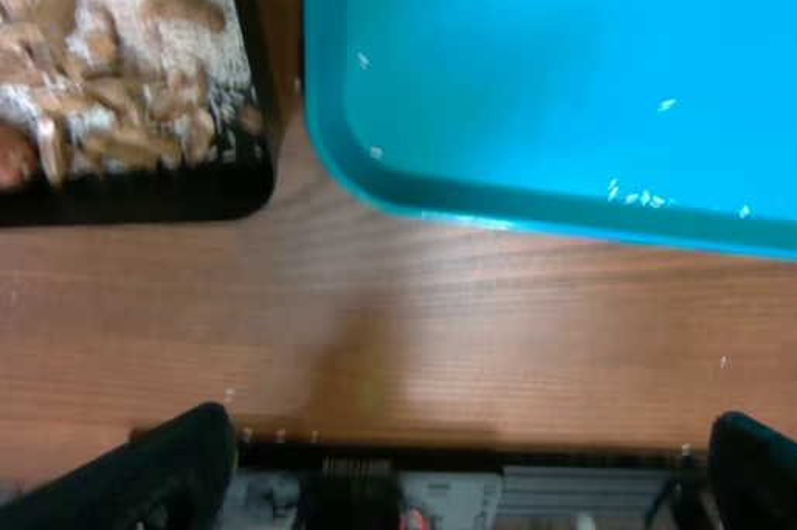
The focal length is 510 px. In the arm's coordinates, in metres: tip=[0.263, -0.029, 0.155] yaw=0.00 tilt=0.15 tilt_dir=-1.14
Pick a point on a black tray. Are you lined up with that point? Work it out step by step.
Black tray: at (220, 189)
Going straight down, the gripper lands at: (449, 127)
Offset right in the picture ≈ -0.106 m
Offset up in the picture ≈ -0.025 m
Picture right, in the arm's axes = (cos(yaw), sin(yaw)) = (cos(0.00), sin(0.00)) = (1.000, 0.000)
Picture up, in the arm's axes = (-sin(yaw), cos(yaw)) = (0.000, 1.000)
Move = offset right × picture right + offset up × picture up = -0.106 × (1.000, 0.000) + (-0.025) × (0.000, 1.000) = (-0.106, -0.025) m
Target = tip + move = (0.263, -0.029) + (-0.106, -0.025) = (0.157, -0.054) m
Distance to move = √((-0.106)² + (-0.025)²) = 0.109 m
Lined up (within 0.02 m)? 0.109 ≥ 0.02, so no
